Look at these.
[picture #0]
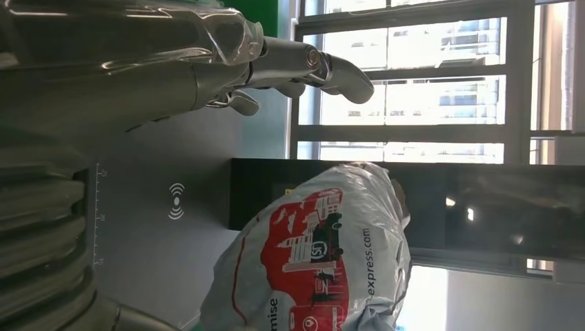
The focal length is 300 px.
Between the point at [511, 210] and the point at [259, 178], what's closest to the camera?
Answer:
I'd say the point at [511, 210].
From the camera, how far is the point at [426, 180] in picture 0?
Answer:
Maybe 49.8 centimetres.
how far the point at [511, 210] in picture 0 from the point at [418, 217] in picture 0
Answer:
~13.7 centimetres
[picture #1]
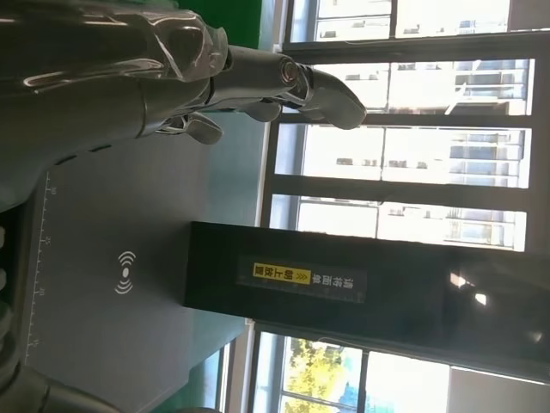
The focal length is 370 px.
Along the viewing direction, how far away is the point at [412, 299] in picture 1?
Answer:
It's roughly 52.9 centimetres from the lens.
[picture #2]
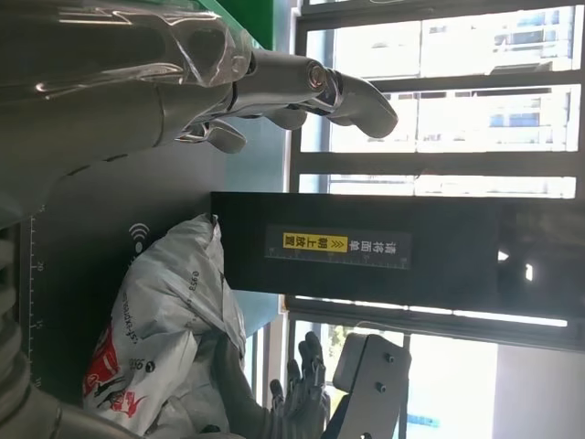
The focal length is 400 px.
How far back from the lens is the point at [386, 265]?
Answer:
Its depth is about 52.8 centimetres.
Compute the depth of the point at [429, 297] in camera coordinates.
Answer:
Around 50.9 centimetres.
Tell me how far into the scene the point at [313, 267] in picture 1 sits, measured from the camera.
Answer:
Approximately 57.6 centimetres.
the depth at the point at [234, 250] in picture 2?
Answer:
60.7 centimetres from the camera.
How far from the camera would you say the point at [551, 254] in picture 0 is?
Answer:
44.6 centimetres, roughly.
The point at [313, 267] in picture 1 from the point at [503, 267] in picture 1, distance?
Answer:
About 25.8 centimetres apart.
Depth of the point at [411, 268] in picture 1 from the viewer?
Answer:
It's roughly 53.4 centimetres from the lens.
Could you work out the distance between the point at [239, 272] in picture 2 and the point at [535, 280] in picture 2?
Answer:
Close to 39.6 centimetres.
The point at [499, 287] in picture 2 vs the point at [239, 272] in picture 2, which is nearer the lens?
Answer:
The point at [499, 287] in picture 2 sits closer.
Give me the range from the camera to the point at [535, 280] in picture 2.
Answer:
About 47.3 centimetres.
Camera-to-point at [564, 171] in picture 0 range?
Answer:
Approximately 44.6 centimetres.
